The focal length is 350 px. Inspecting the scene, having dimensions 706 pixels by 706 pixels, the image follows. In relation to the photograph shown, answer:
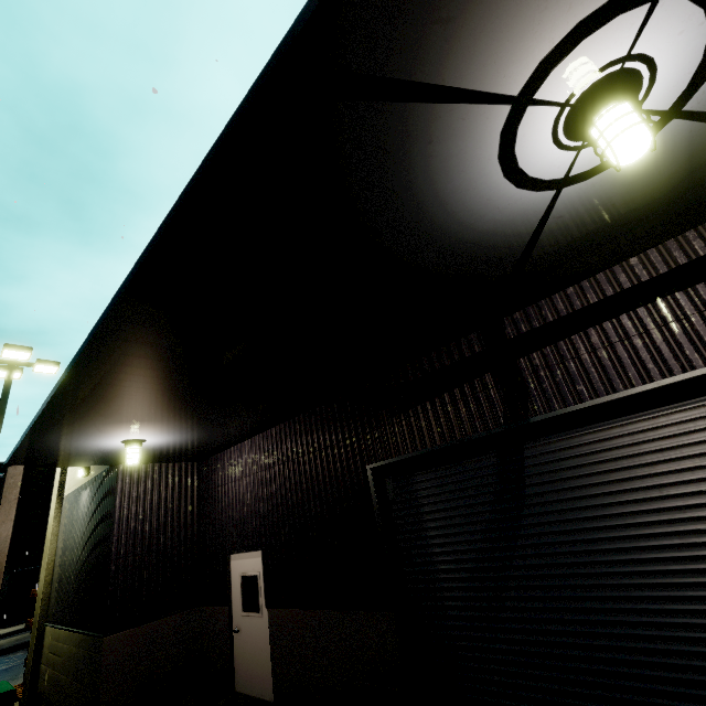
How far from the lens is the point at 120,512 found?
8109mm

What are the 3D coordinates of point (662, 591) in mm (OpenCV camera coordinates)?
(3059, 2361, 3490)

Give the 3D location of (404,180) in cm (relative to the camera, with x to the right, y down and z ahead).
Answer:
(35, -118, 242)

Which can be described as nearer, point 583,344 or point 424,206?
point 424,206

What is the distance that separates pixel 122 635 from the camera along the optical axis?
7.30 meters

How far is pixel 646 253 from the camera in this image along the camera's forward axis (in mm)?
3838

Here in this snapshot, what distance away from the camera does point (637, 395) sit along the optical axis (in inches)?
149

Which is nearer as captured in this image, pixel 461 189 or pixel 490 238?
pixel 461 189

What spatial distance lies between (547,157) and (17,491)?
9.88 metres

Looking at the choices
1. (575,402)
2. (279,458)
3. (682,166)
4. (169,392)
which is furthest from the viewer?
(279,458)

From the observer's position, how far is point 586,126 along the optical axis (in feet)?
7.09

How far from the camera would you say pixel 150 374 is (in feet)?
14.4

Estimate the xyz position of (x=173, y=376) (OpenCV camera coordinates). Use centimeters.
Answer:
(-232, 31, 458)

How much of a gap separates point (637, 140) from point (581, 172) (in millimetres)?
723

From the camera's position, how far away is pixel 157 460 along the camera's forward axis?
8750 millimetres

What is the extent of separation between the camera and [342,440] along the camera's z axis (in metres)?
6.38

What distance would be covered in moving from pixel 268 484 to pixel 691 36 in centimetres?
815

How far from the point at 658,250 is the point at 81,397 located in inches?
280

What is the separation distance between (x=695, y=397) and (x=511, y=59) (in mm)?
3763

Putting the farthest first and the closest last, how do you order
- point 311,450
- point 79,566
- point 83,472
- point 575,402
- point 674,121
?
point 83,472 > point 79,566 > point 311,450 > point 575,402 > point 674,121

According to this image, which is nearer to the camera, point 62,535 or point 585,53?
point 585,53

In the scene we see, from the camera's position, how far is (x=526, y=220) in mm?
3023

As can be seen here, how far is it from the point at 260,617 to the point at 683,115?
935cm
